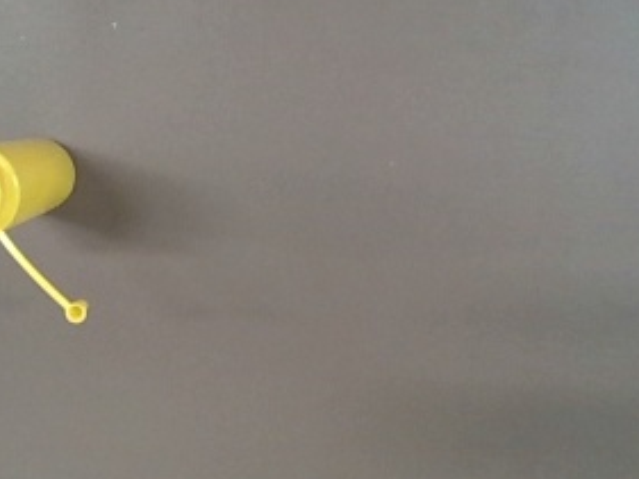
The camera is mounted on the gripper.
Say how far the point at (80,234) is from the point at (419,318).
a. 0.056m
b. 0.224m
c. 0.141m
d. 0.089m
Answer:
b
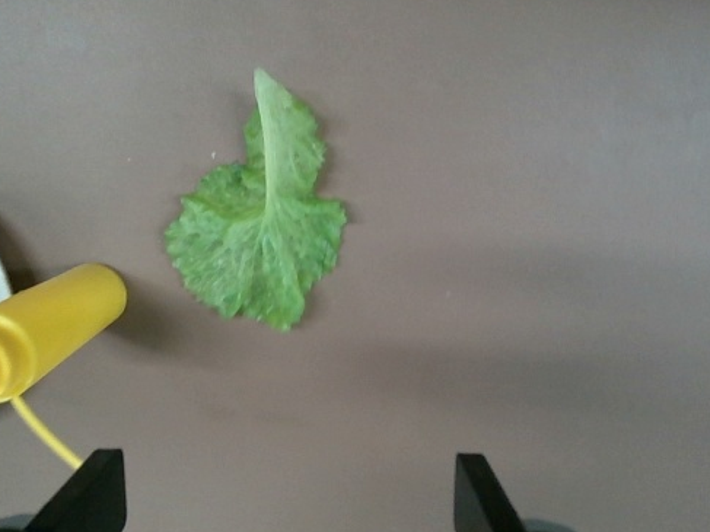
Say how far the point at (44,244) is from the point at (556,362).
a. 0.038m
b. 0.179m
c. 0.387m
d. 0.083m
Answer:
c
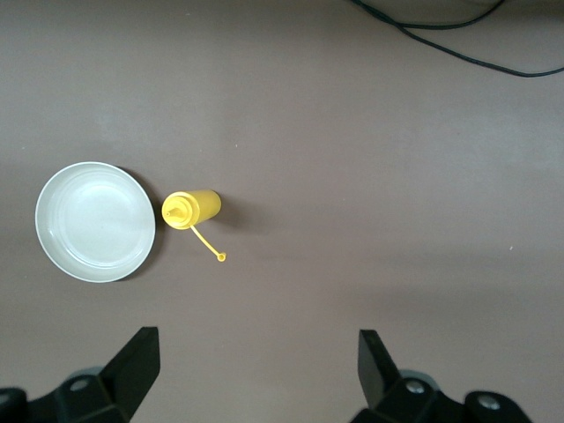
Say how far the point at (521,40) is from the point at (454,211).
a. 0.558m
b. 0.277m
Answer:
b
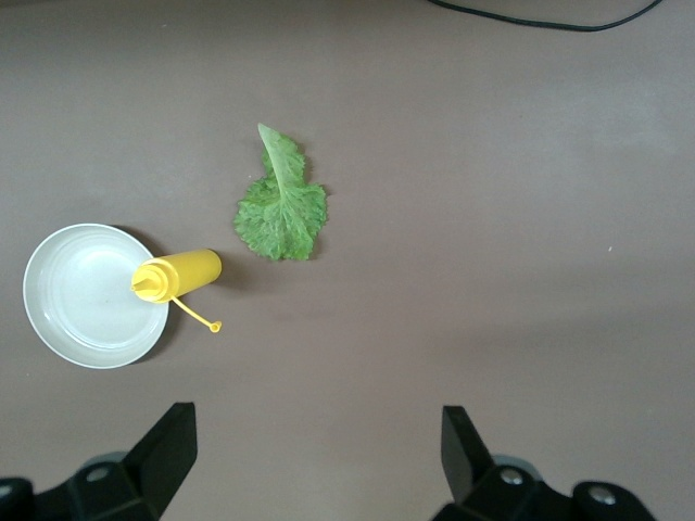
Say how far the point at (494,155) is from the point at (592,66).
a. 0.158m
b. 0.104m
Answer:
a
